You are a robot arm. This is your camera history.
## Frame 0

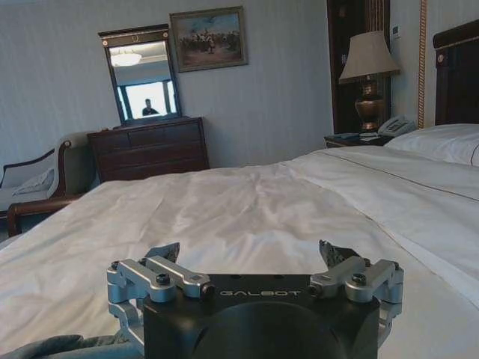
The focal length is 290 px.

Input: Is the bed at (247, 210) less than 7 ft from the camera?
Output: Yes.
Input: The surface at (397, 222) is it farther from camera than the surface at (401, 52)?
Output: No.
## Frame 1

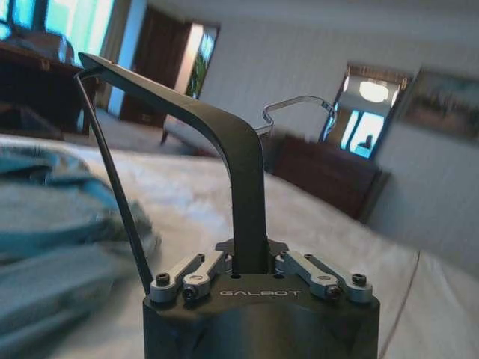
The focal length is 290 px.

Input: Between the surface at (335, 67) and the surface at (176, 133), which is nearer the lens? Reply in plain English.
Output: Measured from the camera, the closer of the surface at (176, 133) and the surface at (335, 67) is the surface at (335, 67).
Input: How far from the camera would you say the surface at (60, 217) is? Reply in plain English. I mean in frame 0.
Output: The z-distance from the camera to the surface at (60, 217) is 3.5 ft.
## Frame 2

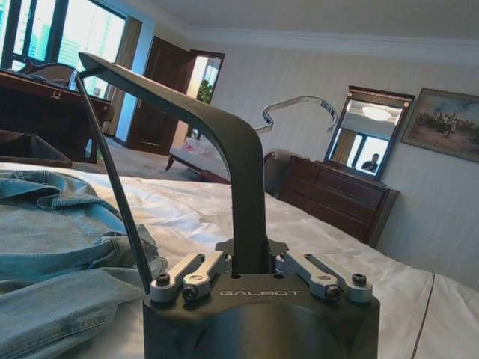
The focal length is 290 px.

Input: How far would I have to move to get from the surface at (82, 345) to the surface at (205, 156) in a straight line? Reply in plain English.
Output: Straight-line distance, the surface at (82, 345) to the surface at (205, 156): 13.2 ft.
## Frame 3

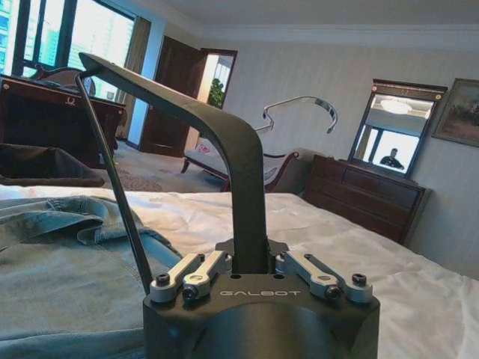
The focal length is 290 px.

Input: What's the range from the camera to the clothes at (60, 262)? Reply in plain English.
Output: From where the picture was taken, the clothes at (60, 262) are about 1.9 ft away.
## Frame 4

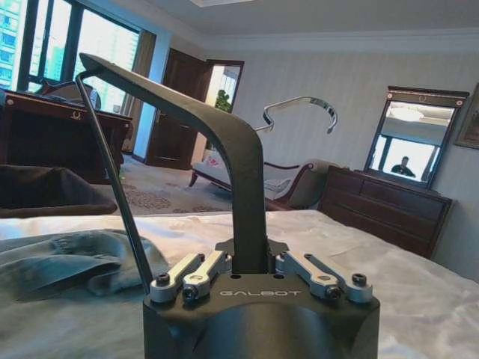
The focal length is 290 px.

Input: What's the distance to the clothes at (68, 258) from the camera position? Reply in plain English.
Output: The scene depth at the clothes at (68, 258) is 1.7 ft.
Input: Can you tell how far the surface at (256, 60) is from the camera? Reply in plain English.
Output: Relative to the camera, the surface at (256, 60) sits at a depth of 14.9 ft.
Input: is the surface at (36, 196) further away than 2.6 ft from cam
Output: Yes.
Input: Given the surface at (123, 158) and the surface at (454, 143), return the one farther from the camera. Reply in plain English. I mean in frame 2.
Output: Between the surface at (454, 143) and the surface at (123, 158), the one that lies farther from the camera is the surface at (123, 158).
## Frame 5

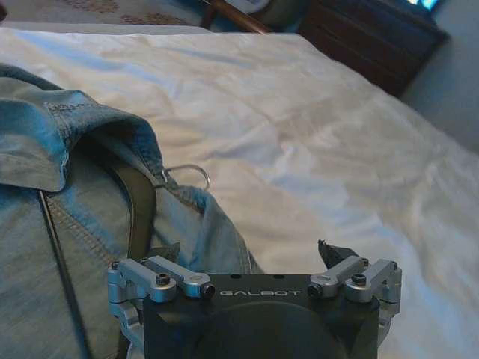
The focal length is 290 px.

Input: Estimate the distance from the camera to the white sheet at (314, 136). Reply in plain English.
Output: Looking through the camera, the white sheet at (314, 136) is about 2.4 ft away.
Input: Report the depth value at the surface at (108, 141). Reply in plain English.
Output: The surface at (108, 141) has a depth from the camera of 1.4 ft.
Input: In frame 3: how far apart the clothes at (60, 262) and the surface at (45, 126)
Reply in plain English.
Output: The 3D distance between the clothes at (60, 262) and the surface at (45, 126) comes to 9.9 ft.
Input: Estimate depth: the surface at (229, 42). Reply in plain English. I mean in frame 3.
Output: Looking through the camera, the surface at (229, 42) is about 16.1 ft away.
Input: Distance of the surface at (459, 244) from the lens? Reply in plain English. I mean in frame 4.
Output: From the lens, the surface at (459, 244) is about 9.1 ft away.
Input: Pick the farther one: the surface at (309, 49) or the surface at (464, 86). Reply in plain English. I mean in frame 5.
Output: Of the surface at (309, 49) and the surface at (464, 86), the one sitting further away is the surface at (464, 86).
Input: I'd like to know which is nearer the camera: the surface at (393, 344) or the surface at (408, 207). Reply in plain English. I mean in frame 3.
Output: For the surface at (393, 344) versus the surface at (408, 207), closer to the camera is the surface at (393, 344).
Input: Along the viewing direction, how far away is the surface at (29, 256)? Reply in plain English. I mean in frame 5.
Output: The distance from the camera to the surface at (29, 256) is 1.0 ft.
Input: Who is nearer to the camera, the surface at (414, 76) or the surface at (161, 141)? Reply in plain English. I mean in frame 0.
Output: Of the surface at (414, 76) and the surface at (161, 141), the camera is closer to the surface at (414, 76).
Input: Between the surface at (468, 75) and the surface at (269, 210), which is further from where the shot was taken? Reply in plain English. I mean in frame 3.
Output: Between the surface at (269, 210) and the surface at (468, 75), the more distant from the lens is the surface at (468, 75).
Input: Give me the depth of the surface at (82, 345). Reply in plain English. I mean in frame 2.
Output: From where the picture was taken, the surface at (82, 345) is about 1.4 ft away.
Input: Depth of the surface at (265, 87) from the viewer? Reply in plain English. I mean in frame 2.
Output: The estimated depth of the surface at (265, 87) from the camera is 14.4 ft.
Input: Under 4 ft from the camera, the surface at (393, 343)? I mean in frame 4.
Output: Yes.
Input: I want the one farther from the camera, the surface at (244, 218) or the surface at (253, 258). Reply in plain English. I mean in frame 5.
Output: Between the surface at (244, 218) and the surface at (253, 258), the object deeper in the scene is the surface at (244, 218).
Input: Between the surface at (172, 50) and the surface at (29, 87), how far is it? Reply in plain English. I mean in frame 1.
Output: The straight-line distance between the surface at (29, 87) and the surface at (172, 50) is 9.1 ft.
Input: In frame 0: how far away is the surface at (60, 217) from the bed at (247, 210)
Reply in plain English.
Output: As the crow flies, the bed at (247, 210) to the surface at (60, 217) is 2.2 ft.
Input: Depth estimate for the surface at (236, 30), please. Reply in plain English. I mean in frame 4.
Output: From where the picture was taken, the surface at (236, 30) is about 14.9 ft away.
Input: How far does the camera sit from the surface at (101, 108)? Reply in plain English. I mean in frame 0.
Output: The camera is separated from the surface at (101, 108) by 10.8 ft.
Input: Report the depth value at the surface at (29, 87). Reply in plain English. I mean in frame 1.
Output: The surface at (29, 87) appears at a camera distance of 10.1 ft.
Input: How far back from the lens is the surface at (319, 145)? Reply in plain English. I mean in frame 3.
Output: The surface at (319, 145) lies at roughly 12.5 ft from the camera.
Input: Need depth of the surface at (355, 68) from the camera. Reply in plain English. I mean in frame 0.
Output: The surface at (355, 68) sits 6.9 ft from the camera.
